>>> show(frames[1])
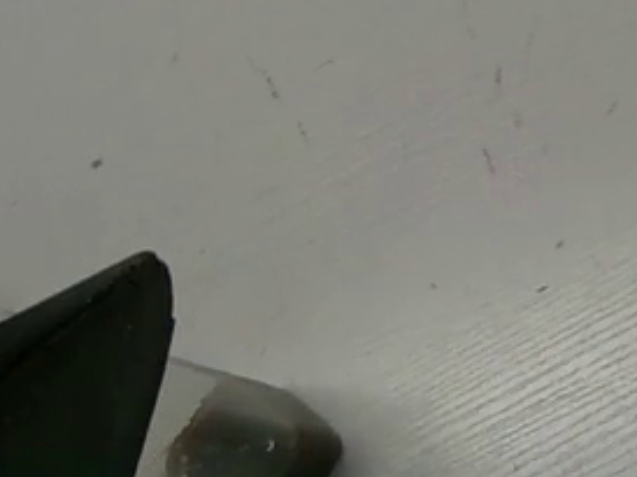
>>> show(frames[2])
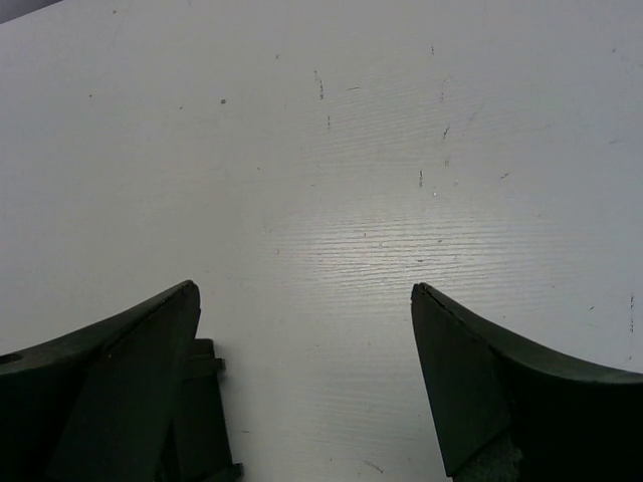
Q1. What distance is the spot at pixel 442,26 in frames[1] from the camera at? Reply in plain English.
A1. Measured from the camera, the spot at pixel 442,26 in frames[1] is 461 mm away.

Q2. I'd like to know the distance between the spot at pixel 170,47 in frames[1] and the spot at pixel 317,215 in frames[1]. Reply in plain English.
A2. The vector from the spot at pixel 170,47 in frames[1] to the spot at pixel 317,215 in frames[1] has a length of 148 mm.

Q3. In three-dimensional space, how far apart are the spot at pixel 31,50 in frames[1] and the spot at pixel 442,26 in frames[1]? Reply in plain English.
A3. distance from the spot at pixel 31,50 in frames[1] to the spot at pixel 442,26 in frames[1] is roughly 267 mm

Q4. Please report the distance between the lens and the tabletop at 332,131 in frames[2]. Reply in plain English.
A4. The distance from the camera to the tabletop at 332,131 in frames[2] is 363 mm.

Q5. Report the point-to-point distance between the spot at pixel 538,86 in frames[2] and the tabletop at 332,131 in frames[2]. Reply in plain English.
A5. The distance of the spot at pixel 538,86 in frames[2] from the tabletop at 332,131 in frames[2] is about 171 mm.

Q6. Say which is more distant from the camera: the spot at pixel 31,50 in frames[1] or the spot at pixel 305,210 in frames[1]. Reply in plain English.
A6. Comparing the spot at pixel 31,50 in frames[1] with the spot at pixel 305,210 in frames[1], the object at greater depth is the spot at pixel 31,50 in frames[1].

